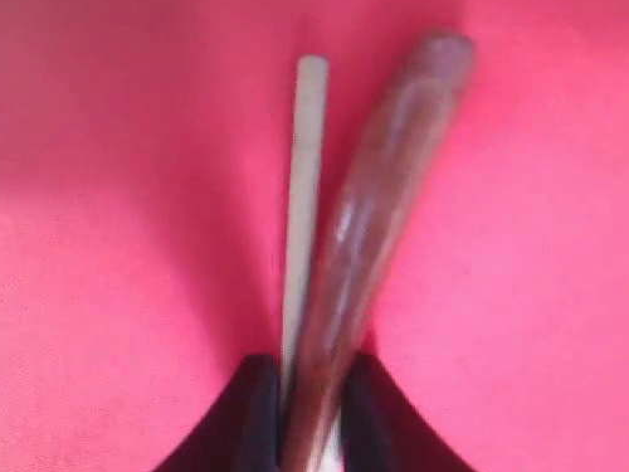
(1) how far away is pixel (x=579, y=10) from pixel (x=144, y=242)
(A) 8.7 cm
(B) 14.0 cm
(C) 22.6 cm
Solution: A
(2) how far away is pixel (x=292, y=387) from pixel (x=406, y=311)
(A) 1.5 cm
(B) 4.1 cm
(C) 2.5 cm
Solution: C
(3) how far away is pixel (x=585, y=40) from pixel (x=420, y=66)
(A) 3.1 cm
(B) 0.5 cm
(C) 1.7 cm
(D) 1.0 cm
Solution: A
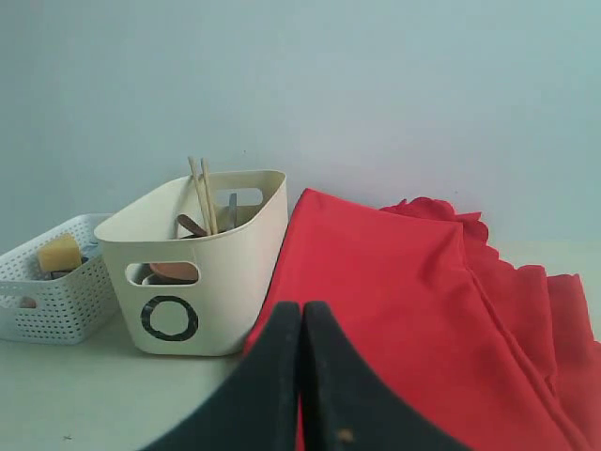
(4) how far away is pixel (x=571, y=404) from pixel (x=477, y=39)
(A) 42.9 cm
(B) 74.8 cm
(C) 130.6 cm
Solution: A
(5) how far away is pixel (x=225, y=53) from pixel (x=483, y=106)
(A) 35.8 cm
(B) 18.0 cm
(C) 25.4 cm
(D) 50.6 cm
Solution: A
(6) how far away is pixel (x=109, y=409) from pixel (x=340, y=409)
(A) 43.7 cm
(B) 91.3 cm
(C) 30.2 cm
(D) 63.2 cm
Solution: A
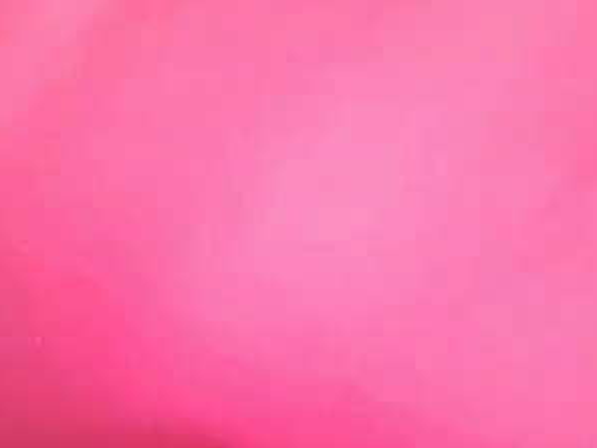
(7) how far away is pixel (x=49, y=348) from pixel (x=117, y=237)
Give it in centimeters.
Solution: 1.8 cm
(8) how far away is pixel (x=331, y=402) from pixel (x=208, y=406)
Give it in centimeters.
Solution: 1.6 cm
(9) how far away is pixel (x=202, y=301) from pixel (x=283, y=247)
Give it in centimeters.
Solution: 1.3 cm
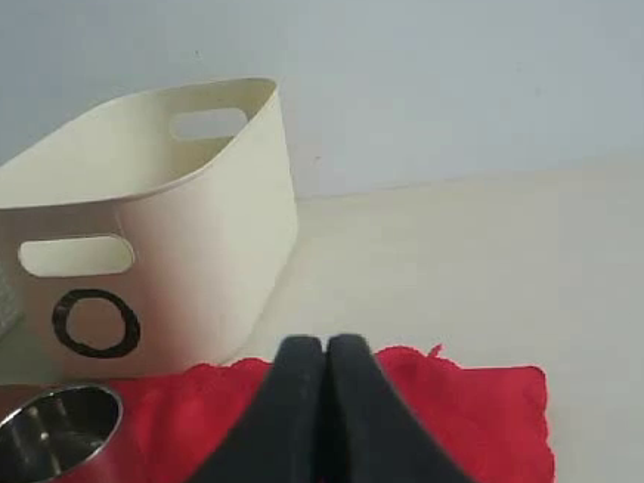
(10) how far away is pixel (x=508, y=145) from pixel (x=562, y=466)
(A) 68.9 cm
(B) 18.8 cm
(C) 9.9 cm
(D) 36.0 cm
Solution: D
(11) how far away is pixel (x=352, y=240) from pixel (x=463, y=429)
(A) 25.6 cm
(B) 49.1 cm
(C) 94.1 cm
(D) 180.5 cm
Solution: A
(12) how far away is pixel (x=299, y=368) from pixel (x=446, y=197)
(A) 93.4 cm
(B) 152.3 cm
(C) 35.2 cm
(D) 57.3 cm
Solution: D
